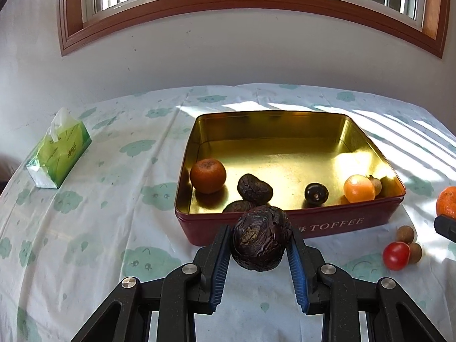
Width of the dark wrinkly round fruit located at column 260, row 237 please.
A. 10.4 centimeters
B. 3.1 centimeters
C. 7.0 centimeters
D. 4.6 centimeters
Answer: B. 3.1 centimeters
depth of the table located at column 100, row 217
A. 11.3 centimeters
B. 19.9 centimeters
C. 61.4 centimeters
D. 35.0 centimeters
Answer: B. 19.9 centimeters
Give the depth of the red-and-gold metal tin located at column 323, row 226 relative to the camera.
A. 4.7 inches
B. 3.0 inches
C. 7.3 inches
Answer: C. 7.3 inches
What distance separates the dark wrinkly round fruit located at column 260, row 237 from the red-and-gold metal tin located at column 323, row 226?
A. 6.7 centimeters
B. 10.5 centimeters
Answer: B. 10.5 centimeters
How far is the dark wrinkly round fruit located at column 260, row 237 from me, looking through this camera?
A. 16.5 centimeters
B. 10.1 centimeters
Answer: B. 10.1 centimeters
